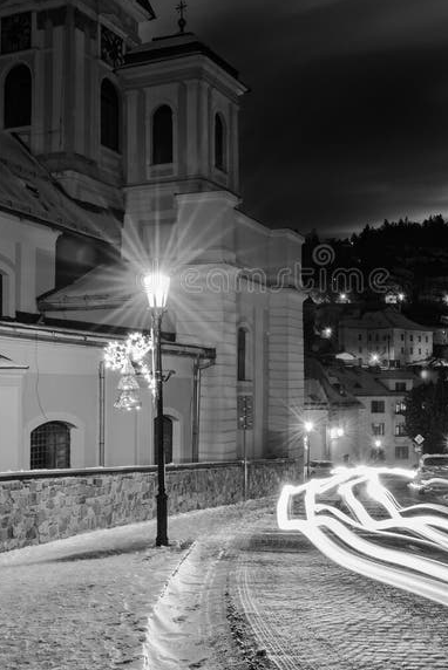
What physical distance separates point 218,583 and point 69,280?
68.2 ft

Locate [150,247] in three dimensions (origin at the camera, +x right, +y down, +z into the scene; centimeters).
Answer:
(-296, -354, 3397)

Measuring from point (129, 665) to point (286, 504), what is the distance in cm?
1492

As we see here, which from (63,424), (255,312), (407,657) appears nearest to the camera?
(407,657)

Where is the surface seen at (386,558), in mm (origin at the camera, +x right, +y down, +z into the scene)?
(2501, 3420, 13099)

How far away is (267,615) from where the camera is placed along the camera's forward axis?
9.49 m

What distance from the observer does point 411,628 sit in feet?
28.4

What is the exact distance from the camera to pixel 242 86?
124 feet

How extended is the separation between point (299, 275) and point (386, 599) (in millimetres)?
27137

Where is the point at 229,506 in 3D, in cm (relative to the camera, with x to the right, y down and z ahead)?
(18, 527, 2645)

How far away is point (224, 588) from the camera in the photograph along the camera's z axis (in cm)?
1126

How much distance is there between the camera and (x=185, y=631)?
9131 millimetres

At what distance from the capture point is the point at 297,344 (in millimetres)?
36470

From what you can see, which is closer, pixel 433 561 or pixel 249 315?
pixel 433 561

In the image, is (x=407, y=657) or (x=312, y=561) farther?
(x=312, y=561)

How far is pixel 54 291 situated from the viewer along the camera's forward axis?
2965 cm

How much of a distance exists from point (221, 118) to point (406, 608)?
30.7 meters

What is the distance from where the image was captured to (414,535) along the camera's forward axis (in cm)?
1587

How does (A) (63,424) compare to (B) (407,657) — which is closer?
(B) (407,657)

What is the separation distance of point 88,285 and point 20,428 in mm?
9763

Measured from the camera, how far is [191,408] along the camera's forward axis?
2992 centimetres

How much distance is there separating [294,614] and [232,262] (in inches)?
893

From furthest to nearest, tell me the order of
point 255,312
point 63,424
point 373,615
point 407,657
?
point 255,312, point 63,424, point 373,615, point 407,657
